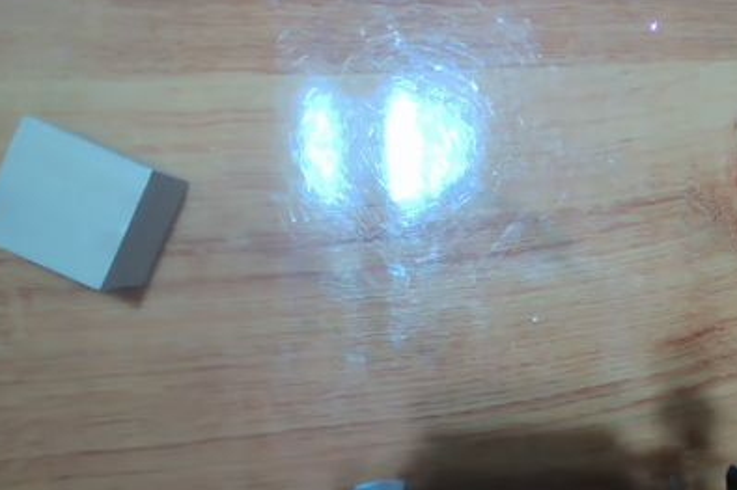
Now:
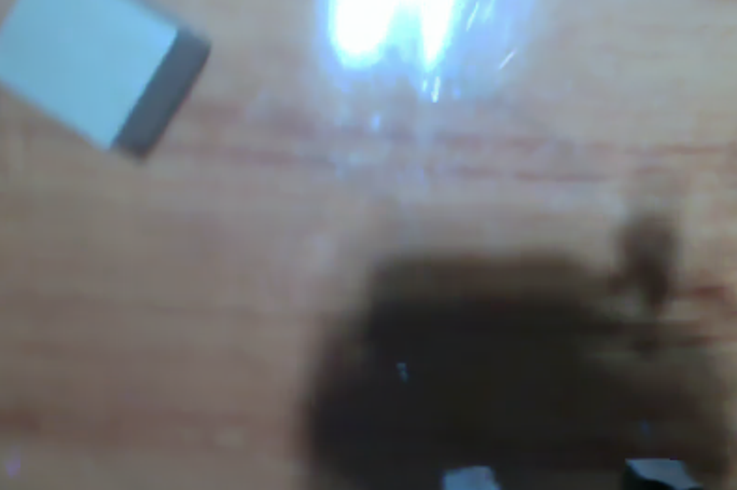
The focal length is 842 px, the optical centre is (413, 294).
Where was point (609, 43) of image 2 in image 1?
[553, 119]
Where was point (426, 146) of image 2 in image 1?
[402, 242]
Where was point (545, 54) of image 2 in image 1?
[497, 140]
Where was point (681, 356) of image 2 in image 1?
[692, 402]
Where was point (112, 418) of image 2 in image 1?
out of view
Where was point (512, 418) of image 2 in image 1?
out of view
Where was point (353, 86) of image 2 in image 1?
[325, 202]
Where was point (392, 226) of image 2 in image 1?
[383, 323]
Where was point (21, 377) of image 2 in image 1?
out of view
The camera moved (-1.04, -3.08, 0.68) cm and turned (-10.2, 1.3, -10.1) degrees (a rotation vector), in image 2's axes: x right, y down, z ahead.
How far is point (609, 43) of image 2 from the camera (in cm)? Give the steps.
In image 1: (553, 119)
Lens distortion: small
Corrected for the turn = (553, 119) rotated by (10.2, -1.3, 10.1) degrees = (584, -16)
Parallax in y = -16 - 43 = -59 px
Pixels from centre = -16 - 294 = -310 px
Depth = (focal length * move down - pixels from centre * move ahead) / parallax = (842 * (-3.08) - (-310) * 0.68) / (-59) = (-2593.36 - (-210.8)) / (-59) = -2382.56 / (-59) = 40.4 cm
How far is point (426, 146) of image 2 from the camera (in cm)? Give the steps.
In image 1: (402, 242)
Lens distortion: small
Corrected for the turn = (402, 242) rotated by (10.2, -1.3, 10.1) degrees = (405, 86)
Parallax in y = 86 - 146 = -60 px
Pixels from centre = 86 - 294 = -208 px
Depth = (focal length * move down - pixels from centre * move ahead) / parallax = (842 * (-3.08) - (-208) * 0.68) / (-60) = (-2593.36 - (-141.44)) / (-60) = -2451.92 / (-60) = 40.9 cm
